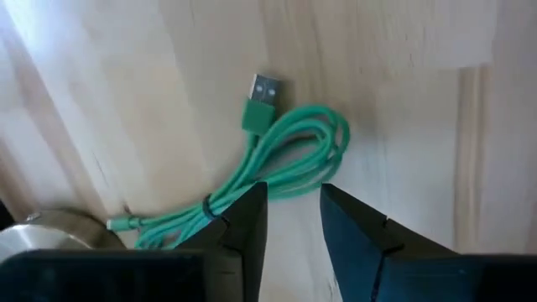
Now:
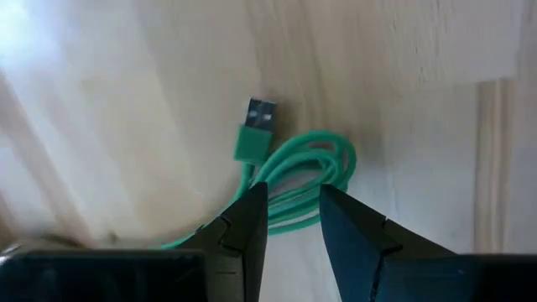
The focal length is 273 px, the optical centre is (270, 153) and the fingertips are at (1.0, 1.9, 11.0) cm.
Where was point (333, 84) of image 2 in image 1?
[333, 63]
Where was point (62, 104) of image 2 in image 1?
[83, 83]
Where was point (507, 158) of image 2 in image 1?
[483, 138]
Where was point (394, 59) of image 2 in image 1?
[387, 45]
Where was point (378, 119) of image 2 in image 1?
[372, 97]
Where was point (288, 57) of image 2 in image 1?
[292, 40]
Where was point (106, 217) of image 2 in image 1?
[120, 191]
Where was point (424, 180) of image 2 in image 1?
[411, 154]
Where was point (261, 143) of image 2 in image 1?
[265, 116]
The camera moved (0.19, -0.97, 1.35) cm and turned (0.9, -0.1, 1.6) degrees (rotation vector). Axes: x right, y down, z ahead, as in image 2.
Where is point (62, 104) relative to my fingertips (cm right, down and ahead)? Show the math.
In image 1: (83, 83)
Lens distortion: small
Corrected for the turn = (83, 83) rotated by (-0.9, 0.1, -1.6) degrees = (83, 93)
Parallax in x = 83 - 62 = 21 px
Pixels from centre = 83 - 270 = -187 px
Depth = (focal length * move right - pixels from centre * move ahead) / parallax = (273 * 0.19 - (-187) * 1.35) / 21 = (51.87 - (-252.45)) / 21 = 304.32 / 21 = 14.5 cm
Right of the camera ~ -11.2 cm
Down from the camera ~ -2.7 cm
From the fingertips = (right, down, depth) - fingertips = (-11.2, -2.7, 14.5) - (1.0, 1.9, 11.0) = (-12.2, -4.6, 3.5) cm
If I closed now, would that point be between the fingertips? no
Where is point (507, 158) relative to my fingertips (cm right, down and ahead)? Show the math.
In image 1: (483, 138)
Lens distortion: small
Corrected for the turn = (483, 138) rotated by (-0.9, 0.1, -1.6) degrees = (483, 136)
Parallax in x = 483 - 507 = -24 px
Pixels from centre = 483 - 270 = 213 px
Depth = (focal length * move right - pixels from centre * move ahead) / parallax = (273 * 0.19 - 213 * 1.35) / (-24) = (51.87 - 287.55) / (-24) = -235.68 / (-24) = 9.8 cm
Right of the camera ~ 8.7 cm
Down from the camera ~ 0.2 cm
From the fingertips = (right, down, depth) - fingertips = (8.7, 0.2, 9.8) - (1.0, 1.9, 11.0) = (7.7, -1.7, -1.2) cm
If I closed now, would that point be between the fingertips? no
